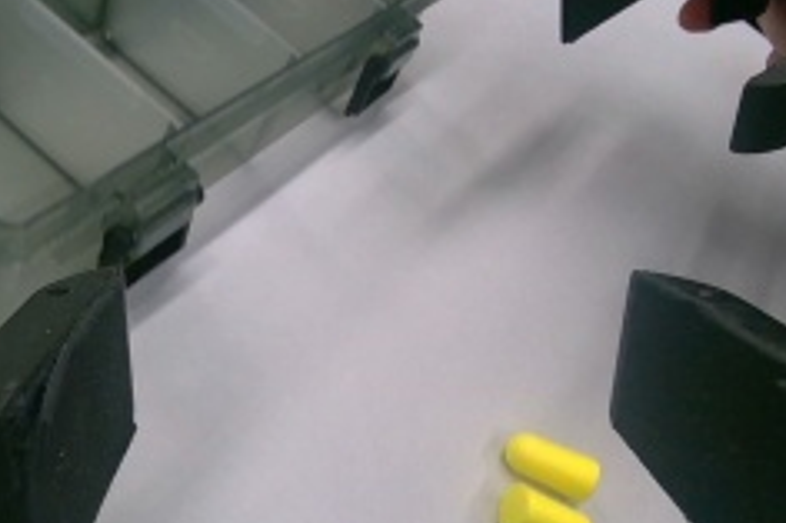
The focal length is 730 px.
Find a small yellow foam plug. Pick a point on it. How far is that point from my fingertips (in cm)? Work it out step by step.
Where the fingertips would meet: pixel (364, 319), depth ≈ 11.2 cm
Small yellow foam plug: pixel (561, 468), depth ≈ 19.2 cm
Ahead = object depth − fingertip depth = 19.2 − 11.2 = 8.0 cm
Right of the fingertips ≈ 6.0 cm
Down from the fingertips ≈ 4.1 cm
Total distance = √(ahead² + right² + down²) = √(8.0² + 6.0² + 4.1²) = 10.8 cm
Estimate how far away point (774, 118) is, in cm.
17.5
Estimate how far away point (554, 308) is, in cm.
24.2
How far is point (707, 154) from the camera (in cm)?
34.6
